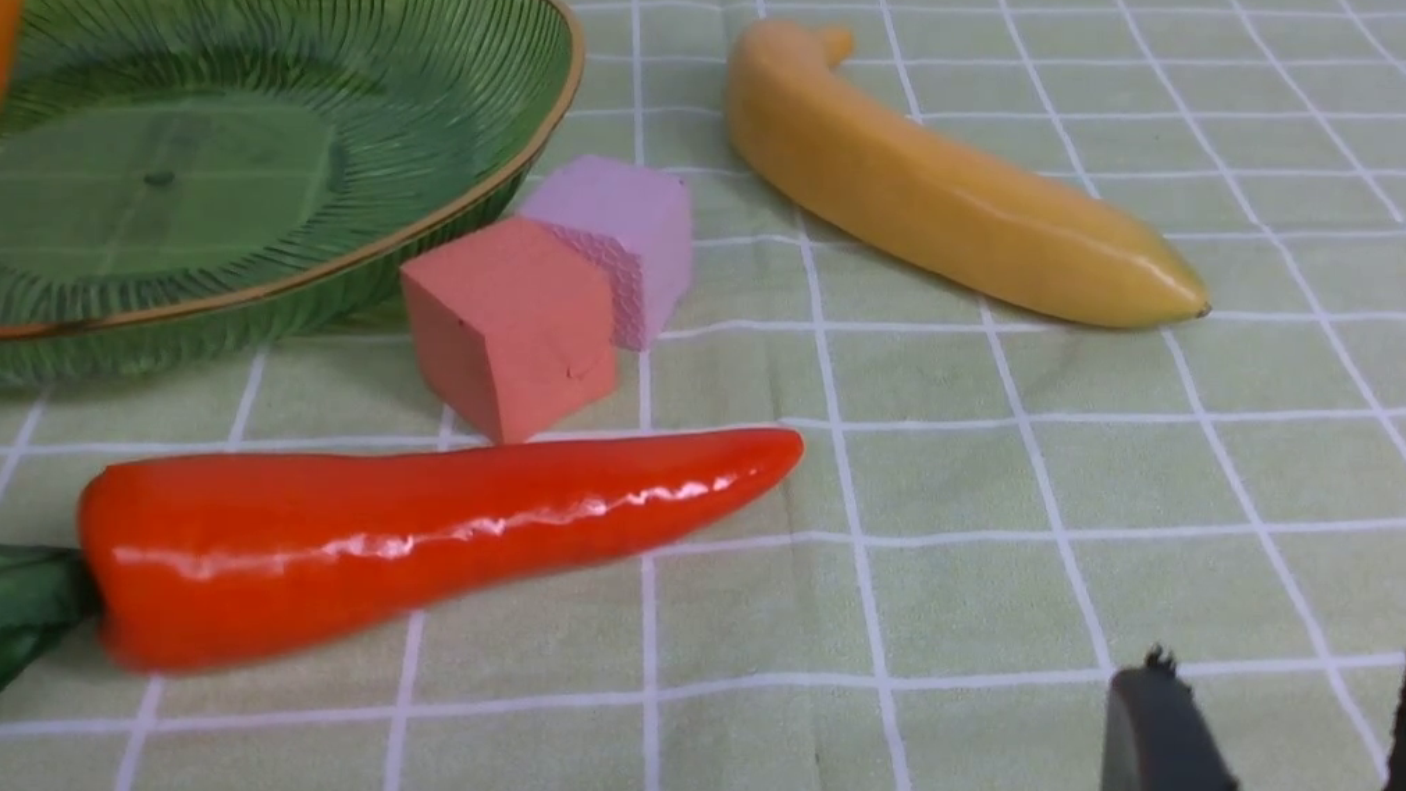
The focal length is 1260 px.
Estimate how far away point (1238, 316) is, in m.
0.342
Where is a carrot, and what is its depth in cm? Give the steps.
Location: (263, 552)
Edge pixels: (93, 572), (739, 508)
Size in pixels = √((739 − 93)² + (572 − 508)²) = 649 px
True size ≈ 12.5 cm
Distance from the camera = focal length × true size / size in pixels = 1260 × 12.5 / 649 = 24.3 cm
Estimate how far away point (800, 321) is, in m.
0.339
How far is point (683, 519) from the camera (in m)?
0.273
